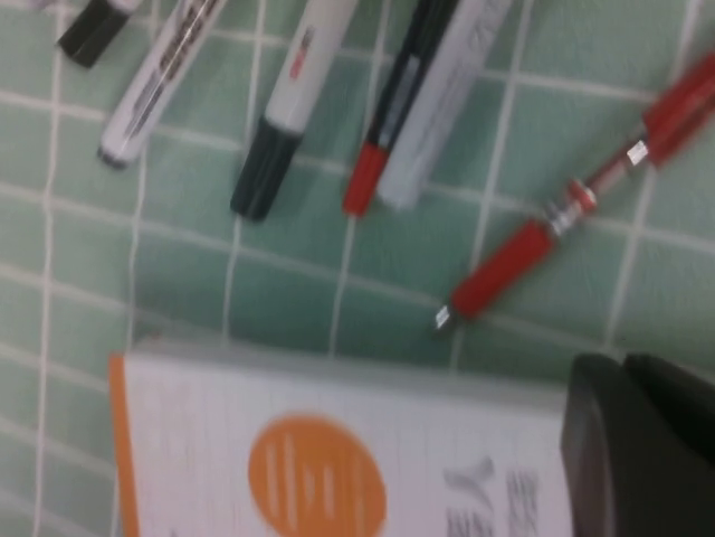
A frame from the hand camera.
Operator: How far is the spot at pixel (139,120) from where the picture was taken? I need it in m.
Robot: 0.265 meters.
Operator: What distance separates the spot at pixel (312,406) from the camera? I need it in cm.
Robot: 22.7 centimeters.
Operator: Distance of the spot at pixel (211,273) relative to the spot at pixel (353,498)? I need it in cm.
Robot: 11.1 centimeters.
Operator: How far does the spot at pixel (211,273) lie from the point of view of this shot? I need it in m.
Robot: 0.285 meters.
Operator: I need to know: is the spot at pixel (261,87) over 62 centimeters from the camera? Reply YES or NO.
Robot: NO.
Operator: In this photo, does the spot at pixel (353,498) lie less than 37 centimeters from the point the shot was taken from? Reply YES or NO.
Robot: YES.
